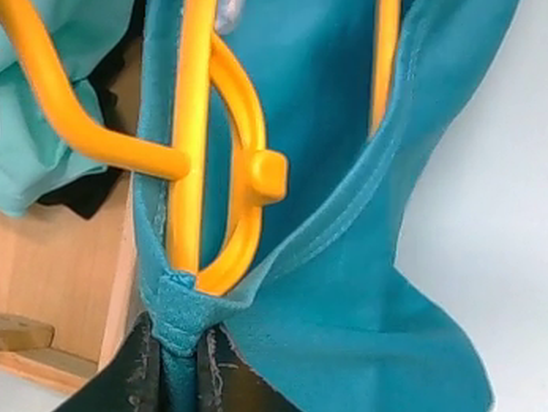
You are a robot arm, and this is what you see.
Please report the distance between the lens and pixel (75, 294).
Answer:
471 millimetres
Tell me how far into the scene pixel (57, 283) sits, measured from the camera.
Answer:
479 millimetres
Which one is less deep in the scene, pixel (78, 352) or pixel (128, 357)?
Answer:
pixel (128, 357)
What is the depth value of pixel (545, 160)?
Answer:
373 millimetres
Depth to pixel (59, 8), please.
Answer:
381 millimetres
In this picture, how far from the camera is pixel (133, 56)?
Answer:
474 millimetres
